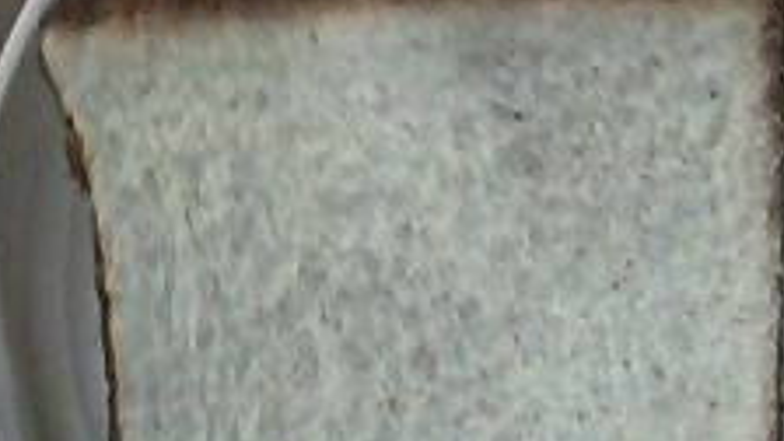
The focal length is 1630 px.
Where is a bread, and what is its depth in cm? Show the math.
Pixel: (442, 215)
Edge pixels: (114, 399), (779, 370)
Size in pixels = √((779 - 114)² + (399 - 370)²) = 666 px
Physical size ≈ 10.2 cm
Depth = focal length × physical size / size in pixels = 1630 × 10.2 / 666 = 25.0 cm
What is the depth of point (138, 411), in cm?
25.4
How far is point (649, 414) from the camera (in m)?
0.247
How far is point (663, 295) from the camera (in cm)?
24.2
